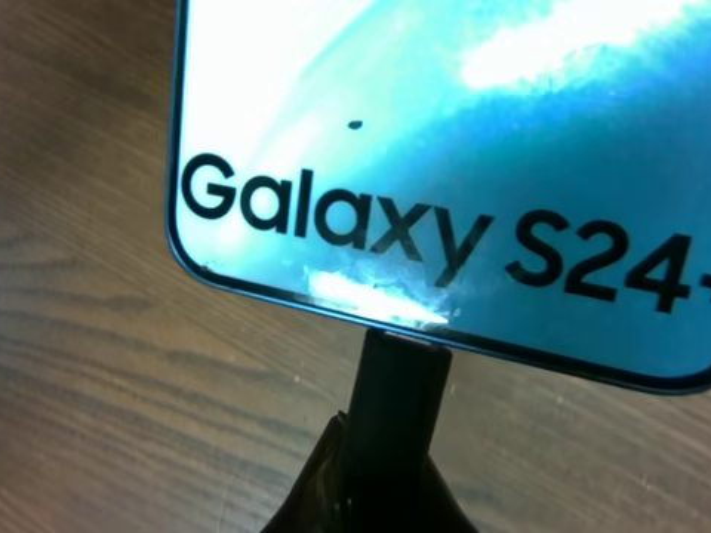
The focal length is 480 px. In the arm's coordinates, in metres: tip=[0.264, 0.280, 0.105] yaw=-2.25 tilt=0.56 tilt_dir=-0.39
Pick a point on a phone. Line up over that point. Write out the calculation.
Phone: pixel (499, 178)
Going straight down, the gripper lands at: (428, 373)
Gap right in the image ~ 0.021 m
Gap up in the image ~ 0.041 m
Image right, in the arm's axes = (cos(yaw), sin(yaw)) = (cos(-2.25), sin(-2.25)) = (-0.628, -0.778)
Image up, in the arm's axes = (-sin(yaw), cos(yaw)) = (0.778, -0.628)
Move = gap right * image right + gap up * image up = 0.021 * (-0.628, -0.778) + 0.041 * (0.778, -0.628) = (0.019, -0.042) m
Target = tip + move = (0.264, 0.280) + (0.019, -0.042) = (0.283, 0.238) m
Distance to move = sqrt(0.019**2 + (-0.042)**2) = 0.046 m
Lined up already (within 0.02 m)? 0.046 >= 0.02, so no
